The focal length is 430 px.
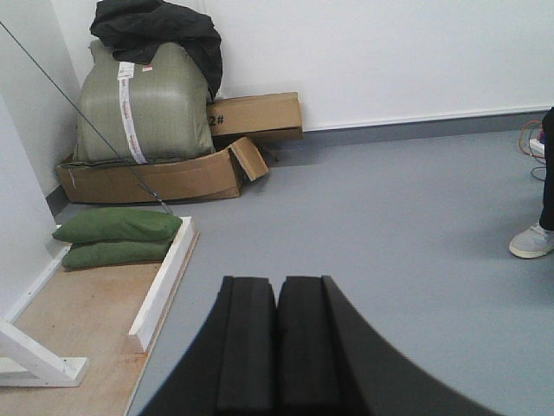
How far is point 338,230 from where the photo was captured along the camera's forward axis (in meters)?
1.754

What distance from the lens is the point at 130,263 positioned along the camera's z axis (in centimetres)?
169.6

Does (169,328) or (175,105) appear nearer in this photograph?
(169,328)

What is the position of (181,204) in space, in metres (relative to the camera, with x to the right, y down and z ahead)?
(-0.477, 0.045, 2.130)

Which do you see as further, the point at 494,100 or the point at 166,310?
the point at 494,100

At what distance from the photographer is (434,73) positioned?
2.288m

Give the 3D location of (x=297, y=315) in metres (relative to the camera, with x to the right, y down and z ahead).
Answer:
(0.005, 0.032, 0.112)

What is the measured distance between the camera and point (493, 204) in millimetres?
1786

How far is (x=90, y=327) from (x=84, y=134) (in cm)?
92.1

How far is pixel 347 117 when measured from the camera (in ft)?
8.023

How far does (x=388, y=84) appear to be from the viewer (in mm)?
2334

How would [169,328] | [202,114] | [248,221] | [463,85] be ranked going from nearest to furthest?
[169,328], [248,221], [202,114], [463,85]

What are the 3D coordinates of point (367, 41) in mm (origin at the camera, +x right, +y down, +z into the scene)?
(468, -799, 2231)

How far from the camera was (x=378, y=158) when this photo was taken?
2307 mm

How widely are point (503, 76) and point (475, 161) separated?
0.526 metres

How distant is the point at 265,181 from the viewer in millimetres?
2236

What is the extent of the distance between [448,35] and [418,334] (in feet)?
5.274

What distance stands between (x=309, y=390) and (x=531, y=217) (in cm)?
185.9

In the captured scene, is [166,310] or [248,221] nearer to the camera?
[166,310]

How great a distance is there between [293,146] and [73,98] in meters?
1.268

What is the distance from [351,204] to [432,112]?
87.7 cm

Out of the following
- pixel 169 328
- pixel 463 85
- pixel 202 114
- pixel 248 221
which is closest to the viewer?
pixel 169 328

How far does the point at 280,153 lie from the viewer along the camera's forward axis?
252.8 centimetres
